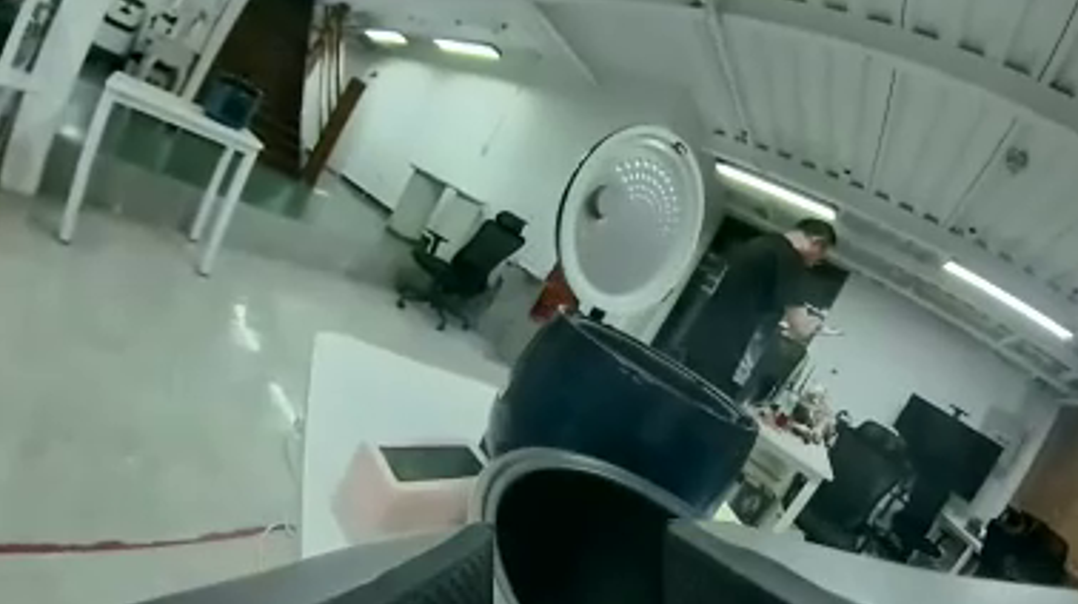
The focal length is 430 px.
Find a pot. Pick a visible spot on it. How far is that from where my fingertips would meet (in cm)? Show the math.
Where the fingertips would meet: at (608, 512), depth ≈ 11.0 cm
Pot: at (586, 388), depth ≈ 38.1 cm
Ahead = object depth - fingertip depth = 38.1 - 11.0 = 27.1 cm
Right of the fingertips ≈ -0.2 cm
Down from the fingertips ≈ 1.3 cm
Distance = √(ahead² + right² + down²) = √(27.1² + (-0.2)² + 1.3²) = 27.1 cm
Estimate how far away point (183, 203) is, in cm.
199.5
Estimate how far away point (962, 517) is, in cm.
338.1
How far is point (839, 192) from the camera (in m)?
3.434
